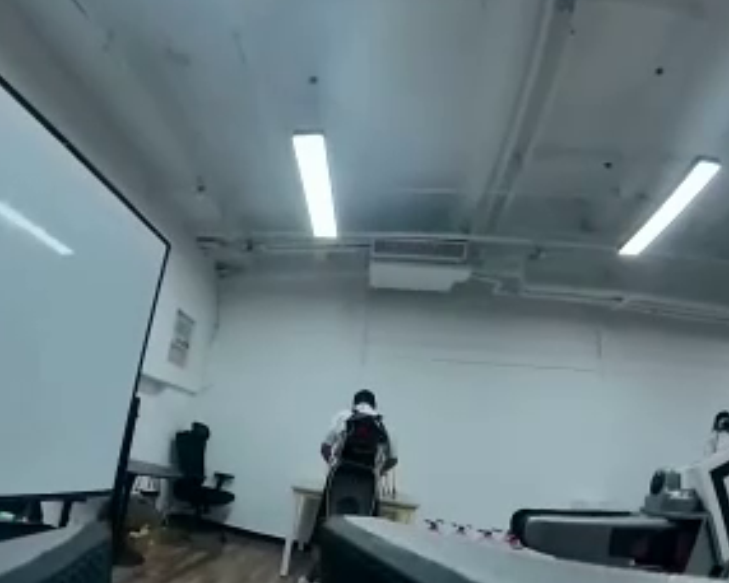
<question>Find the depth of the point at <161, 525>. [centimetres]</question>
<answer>about 301 cm</answer>
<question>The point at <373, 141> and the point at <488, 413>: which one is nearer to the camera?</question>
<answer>the point at <373, 141></answer>
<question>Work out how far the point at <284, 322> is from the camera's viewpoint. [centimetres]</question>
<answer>about 456 cm</answer>
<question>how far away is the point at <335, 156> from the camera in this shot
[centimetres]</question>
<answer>about 335 cm</answer>
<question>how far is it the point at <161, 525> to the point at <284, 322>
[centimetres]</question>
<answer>about 268 cm</answer>
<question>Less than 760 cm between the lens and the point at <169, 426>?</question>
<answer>yes</answer>
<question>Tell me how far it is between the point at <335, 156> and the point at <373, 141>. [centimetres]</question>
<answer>about 36 cm</answer>
